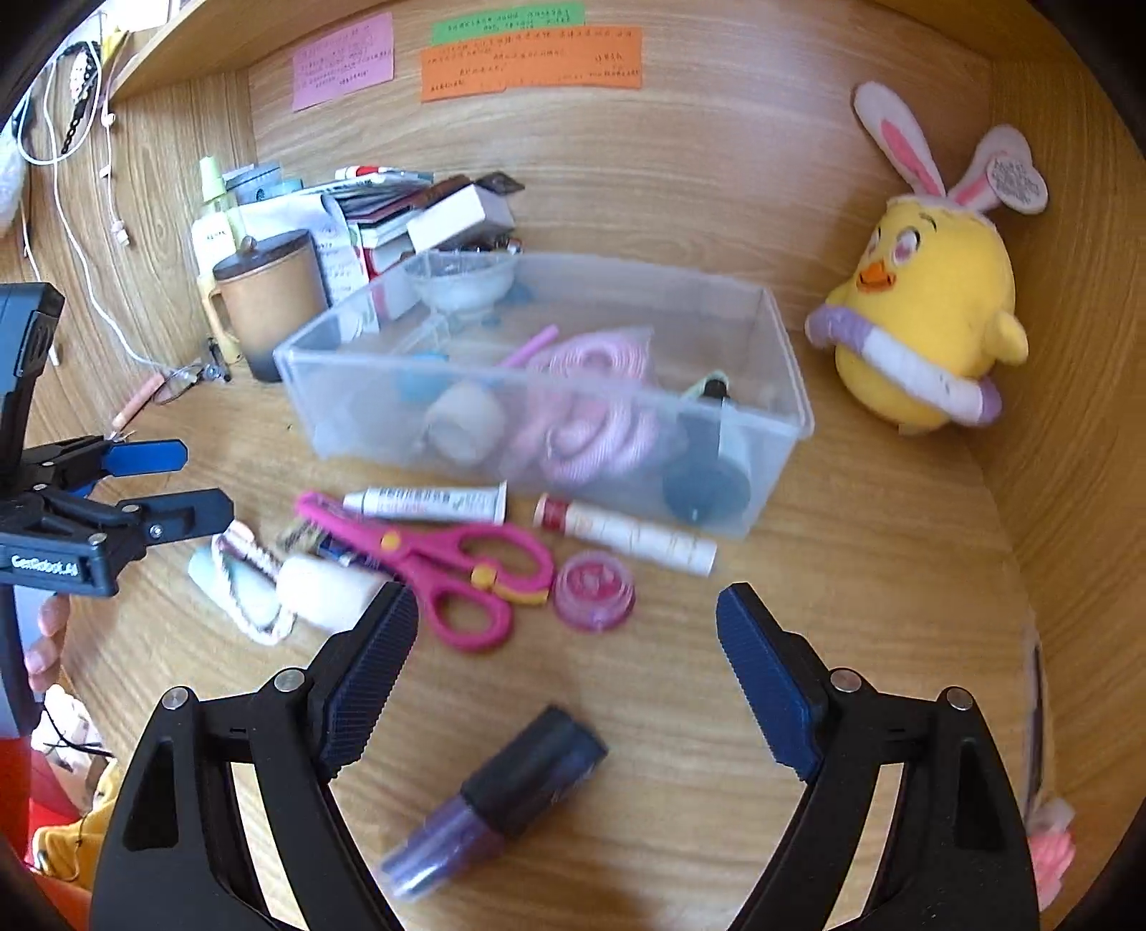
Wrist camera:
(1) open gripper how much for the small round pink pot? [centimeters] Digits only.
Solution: 3.3
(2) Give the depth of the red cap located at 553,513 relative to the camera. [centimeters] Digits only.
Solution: 19.9
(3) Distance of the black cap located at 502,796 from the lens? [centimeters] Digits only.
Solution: 10.4
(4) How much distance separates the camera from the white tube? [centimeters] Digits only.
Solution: 20.5
